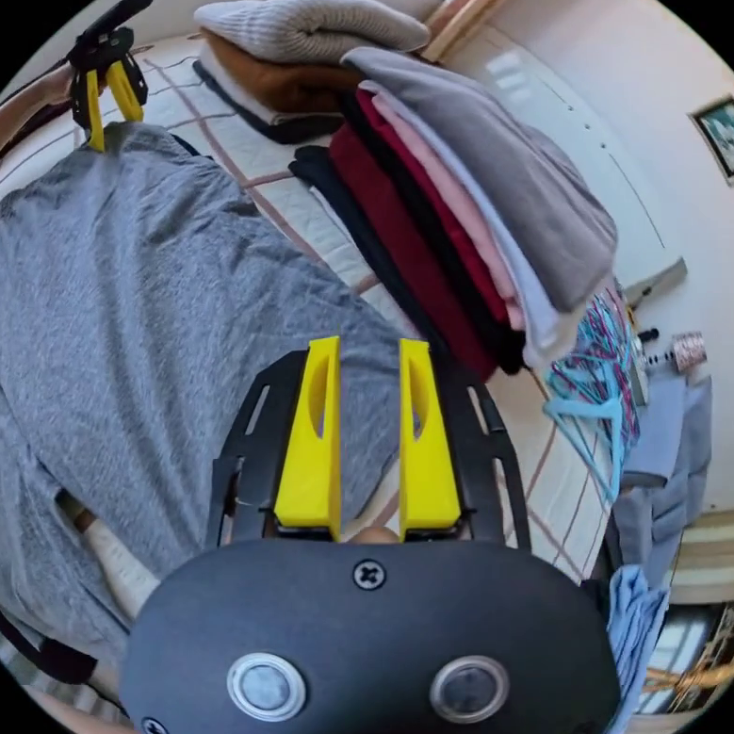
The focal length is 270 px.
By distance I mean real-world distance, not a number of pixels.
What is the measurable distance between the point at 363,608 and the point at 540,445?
42.2cm

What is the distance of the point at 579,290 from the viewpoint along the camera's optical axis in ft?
0.472

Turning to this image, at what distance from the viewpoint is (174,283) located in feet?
0.595

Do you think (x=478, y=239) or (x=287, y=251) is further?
(x=287, y=251)

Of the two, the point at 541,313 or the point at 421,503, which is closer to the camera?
the point at 421,503

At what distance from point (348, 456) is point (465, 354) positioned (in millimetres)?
147

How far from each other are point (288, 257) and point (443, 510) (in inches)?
9.46

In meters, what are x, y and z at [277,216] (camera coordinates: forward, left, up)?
(0.251, 0.096, 0.161)

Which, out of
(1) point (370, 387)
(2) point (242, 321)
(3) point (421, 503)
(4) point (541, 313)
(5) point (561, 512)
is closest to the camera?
(3) point (421, 503)

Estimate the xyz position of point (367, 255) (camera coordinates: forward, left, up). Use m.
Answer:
(0.268, 0.001, 0.117)

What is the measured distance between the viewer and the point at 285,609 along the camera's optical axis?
0.124ft

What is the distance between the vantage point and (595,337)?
0.455 meters

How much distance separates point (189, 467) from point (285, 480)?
146 mm

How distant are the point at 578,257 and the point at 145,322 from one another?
319 millimetres

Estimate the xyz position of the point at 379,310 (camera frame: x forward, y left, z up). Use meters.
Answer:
(0.273, -0.013, 0.059)

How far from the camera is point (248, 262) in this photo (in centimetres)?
21.7

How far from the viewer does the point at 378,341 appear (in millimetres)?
262

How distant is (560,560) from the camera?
1.049 ft

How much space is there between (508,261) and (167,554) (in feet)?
1.038

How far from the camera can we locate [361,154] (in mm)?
219

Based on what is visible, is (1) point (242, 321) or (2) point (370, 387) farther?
(2) point (370, 387)

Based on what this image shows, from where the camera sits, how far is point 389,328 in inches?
10.71

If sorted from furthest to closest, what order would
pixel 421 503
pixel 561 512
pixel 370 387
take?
pixel 561 512 → pixel 370 387 → pixel 421 503
